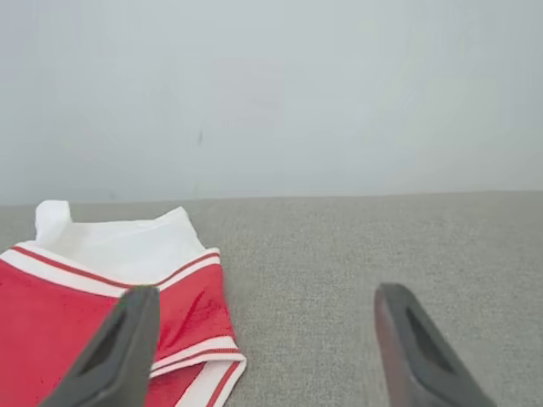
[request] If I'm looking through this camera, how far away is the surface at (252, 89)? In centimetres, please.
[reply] ~60.1 centimetres
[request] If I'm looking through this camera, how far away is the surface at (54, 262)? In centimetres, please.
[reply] ~34.6 centimetres
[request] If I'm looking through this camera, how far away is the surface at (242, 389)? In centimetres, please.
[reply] ~26.5 centimetres
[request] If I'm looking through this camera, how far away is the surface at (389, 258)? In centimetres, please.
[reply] ~36.6 centimetres
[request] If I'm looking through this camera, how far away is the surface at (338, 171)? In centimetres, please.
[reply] ~64.0 centimetres
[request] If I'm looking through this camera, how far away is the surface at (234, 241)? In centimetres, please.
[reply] ~39.7 centimetres
